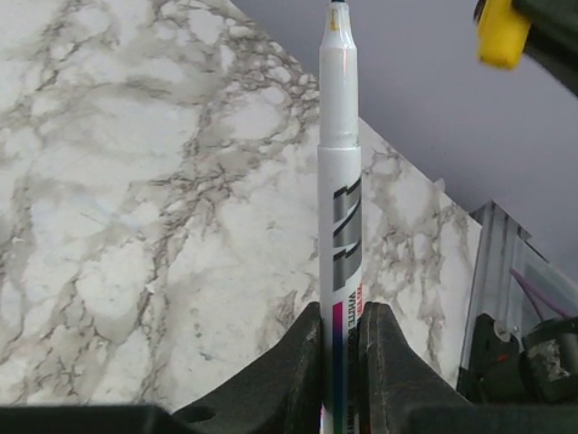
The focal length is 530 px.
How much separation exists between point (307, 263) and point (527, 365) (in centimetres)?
24.5

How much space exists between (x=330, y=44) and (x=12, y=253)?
1.077 ft

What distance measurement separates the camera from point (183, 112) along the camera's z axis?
0.523 meters

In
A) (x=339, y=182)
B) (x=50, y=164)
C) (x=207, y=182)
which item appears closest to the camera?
(x=339, y=182)

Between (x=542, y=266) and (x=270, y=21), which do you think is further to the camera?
(x=542, y=266)

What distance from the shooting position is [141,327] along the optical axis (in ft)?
1.285

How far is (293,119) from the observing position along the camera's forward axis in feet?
1.996

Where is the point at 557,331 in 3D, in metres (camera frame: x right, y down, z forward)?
(0.252, 0.107, 0.456)

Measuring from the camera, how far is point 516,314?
65.0cm

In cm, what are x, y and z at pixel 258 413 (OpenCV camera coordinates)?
(-0.4, 2.7, 7.3)

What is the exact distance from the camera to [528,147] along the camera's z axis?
2.211 ft

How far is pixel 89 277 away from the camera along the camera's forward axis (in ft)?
1.287

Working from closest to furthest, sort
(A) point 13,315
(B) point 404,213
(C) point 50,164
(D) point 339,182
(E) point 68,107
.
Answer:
(D) point 339,182
(A) point 13,315
(C) point 50,164
(E) point 68,107
(B) point 404,213

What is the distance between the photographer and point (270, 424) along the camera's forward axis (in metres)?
0.066

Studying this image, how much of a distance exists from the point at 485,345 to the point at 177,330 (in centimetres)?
35.5

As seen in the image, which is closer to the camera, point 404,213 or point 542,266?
point 404,213

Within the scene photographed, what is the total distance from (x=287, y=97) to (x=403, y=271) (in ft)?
0.786

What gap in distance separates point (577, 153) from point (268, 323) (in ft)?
1.572

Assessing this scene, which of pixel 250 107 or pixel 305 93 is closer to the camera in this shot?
pixel 250 107

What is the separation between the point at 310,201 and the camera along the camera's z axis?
1.822 ft

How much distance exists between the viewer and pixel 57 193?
41.4 cm

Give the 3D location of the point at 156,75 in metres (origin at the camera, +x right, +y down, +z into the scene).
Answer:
(-0.122, -0.132, 0.529)

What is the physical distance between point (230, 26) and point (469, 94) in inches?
11.90
